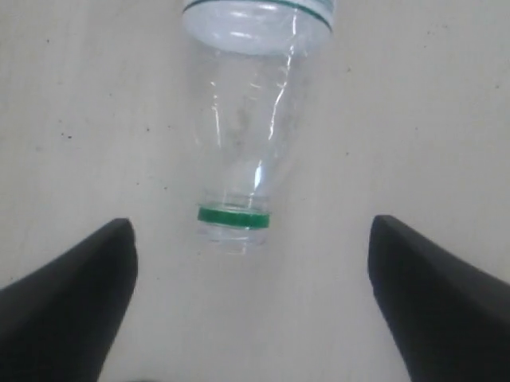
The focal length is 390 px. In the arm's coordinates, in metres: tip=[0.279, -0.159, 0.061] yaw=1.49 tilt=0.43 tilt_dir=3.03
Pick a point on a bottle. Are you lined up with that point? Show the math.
Bottle: at (250, 47)
Where the gripper would land: (254, 247)
Offset right in the image ≈ -0.001 m
Offset up in the image ≈ 0.103 m
Image right, in the arm's axes = (cos(yaw), sin(yaw)) = (cos(1.49), sin(1.49)) = (0.081, 0.997)
Image up, in the arm's axes = (-sin(yaw), cos(yaw)) = (-0.997, 0.081)
Move = offset right * image right + offset up * image up = -0.001 * (0.081, 0.997) + 0.103 * (-0.997, 0.081) = (-0.103, 0.007) m
New position = tip + move = (0.279, -0.159) + (-0.103, 0.007) = (0.176, -0.152) m
Length of the move = sqrt((-0.103)^2 + 0.007^2) = 0.103 m
Lined up (within 0.02 m)? 0.103 >= 0.02, so no
